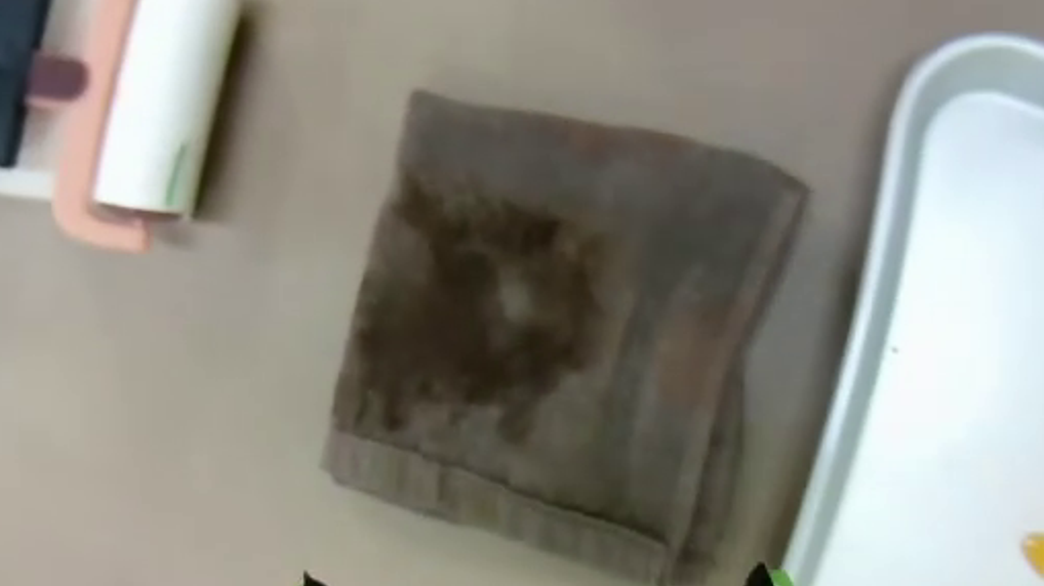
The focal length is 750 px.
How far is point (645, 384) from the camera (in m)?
0.258
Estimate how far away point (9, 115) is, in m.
0.249
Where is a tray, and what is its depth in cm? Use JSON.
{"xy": [1010, 335], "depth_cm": 23.1}
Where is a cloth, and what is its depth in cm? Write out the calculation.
Position in the image: (567, 283)
Edges: (511, 536), (610, 127)
Apparent span = sqrt((610 - 511)**2 + (536 - 127)**2) = 421 px
Actual span ~ 15.6 cm
Distance = focal length * actual span / apparent span = 750 * 15.6 / 421 = 27.8 cm
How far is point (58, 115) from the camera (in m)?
0.269
